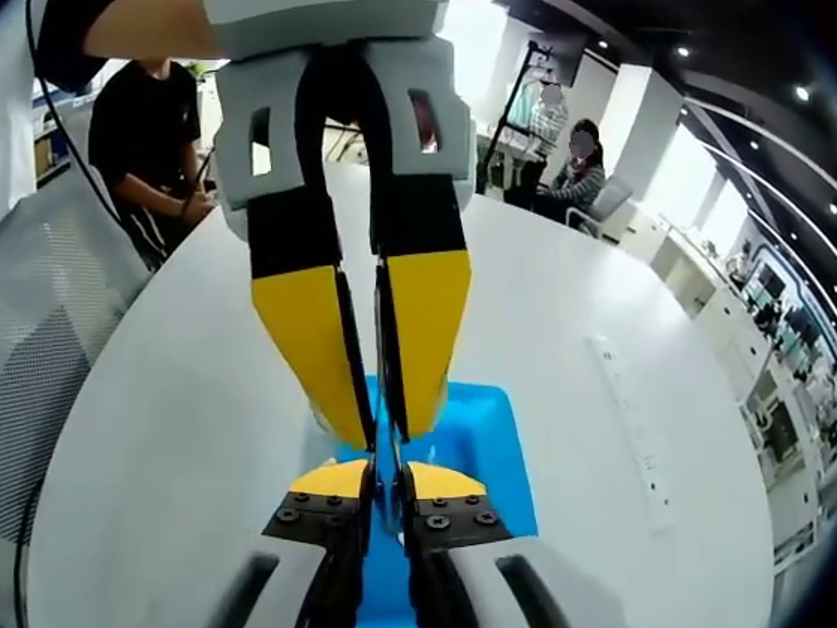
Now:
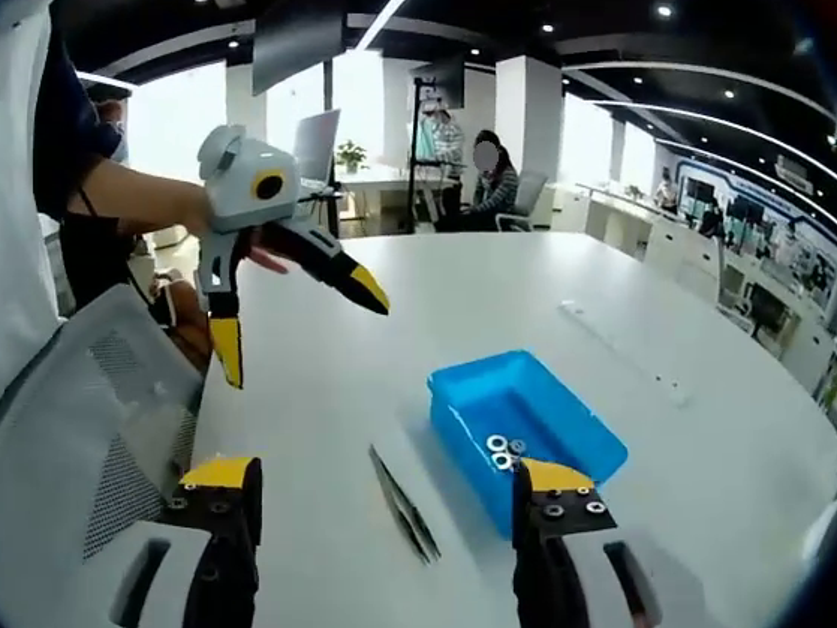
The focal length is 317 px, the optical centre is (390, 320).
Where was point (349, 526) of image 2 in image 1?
[188, 506]
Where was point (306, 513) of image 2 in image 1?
[157, 468]
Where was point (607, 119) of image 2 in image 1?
[711, 166]
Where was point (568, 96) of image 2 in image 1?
[681, 127]
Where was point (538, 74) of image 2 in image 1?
[659, 91]
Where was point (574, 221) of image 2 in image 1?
[643, 248]
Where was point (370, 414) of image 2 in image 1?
[281, 385]
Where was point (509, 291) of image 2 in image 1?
[539, 294]
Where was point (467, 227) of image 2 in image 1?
[536, 208]
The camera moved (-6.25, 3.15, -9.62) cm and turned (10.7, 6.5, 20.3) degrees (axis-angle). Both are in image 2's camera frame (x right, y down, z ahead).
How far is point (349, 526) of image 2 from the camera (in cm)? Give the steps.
Same point in image 1: (188, 506)
Lens distortion: too large to triangulate
Depth by eye ≈ 20.6 cm
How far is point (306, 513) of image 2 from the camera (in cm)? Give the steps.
Same point in image 1: (157, 468)
Lens distortion: too large to triangulate
Depth by eye ≈ 21.4 cm
